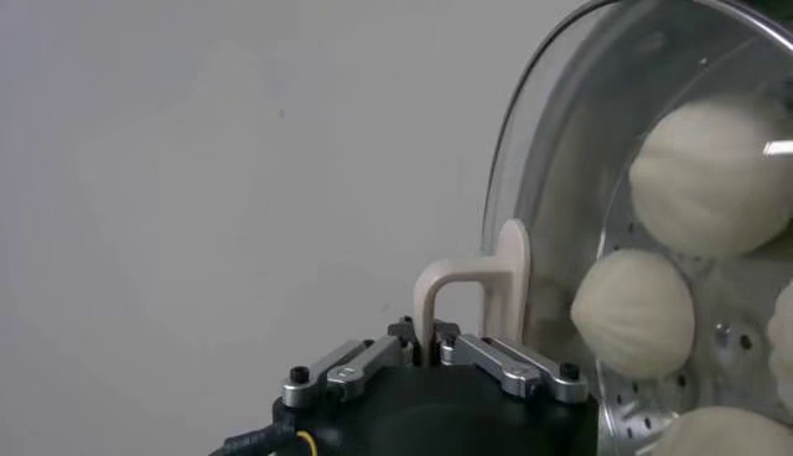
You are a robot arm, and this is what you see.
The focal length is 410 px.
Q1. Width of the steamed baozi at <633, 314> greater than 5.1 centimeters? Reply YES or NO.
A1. YES

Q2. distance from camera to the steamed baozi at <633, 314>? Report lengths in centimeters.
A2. 23.2

